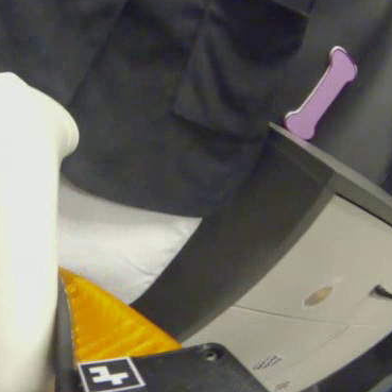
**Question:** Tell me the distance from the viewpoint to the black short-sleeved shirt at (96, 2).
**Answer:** 228 millimeters

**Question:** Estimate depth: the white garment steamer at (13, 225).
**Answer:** 107 millimeters

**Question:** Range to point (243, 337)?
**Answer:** 361 millimeters

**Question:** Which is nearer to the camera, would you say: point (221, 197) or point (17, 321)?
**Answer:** point (17, 321)

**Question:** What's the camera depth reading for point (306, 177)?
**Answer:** 295 millimeters

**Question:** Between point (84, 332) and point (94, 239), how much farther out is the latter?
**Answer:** 212 millimeters

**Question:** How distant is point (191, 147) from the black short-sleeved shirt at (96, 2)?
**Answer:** 159 millimeters

